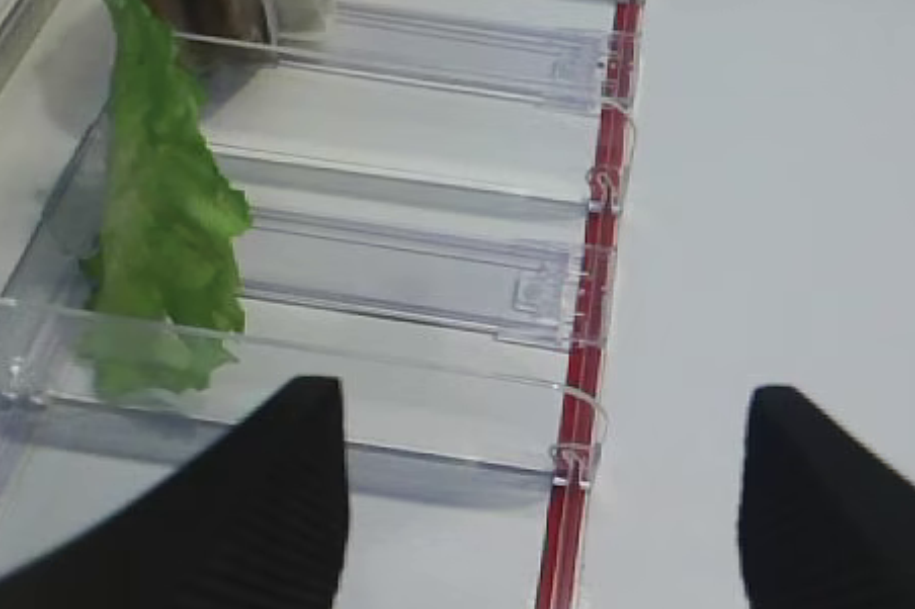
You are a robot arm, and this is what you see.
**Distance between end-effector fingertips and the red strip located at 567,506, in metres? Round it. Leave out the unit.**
0.18

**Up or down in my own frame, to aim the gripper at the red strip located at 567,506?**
down

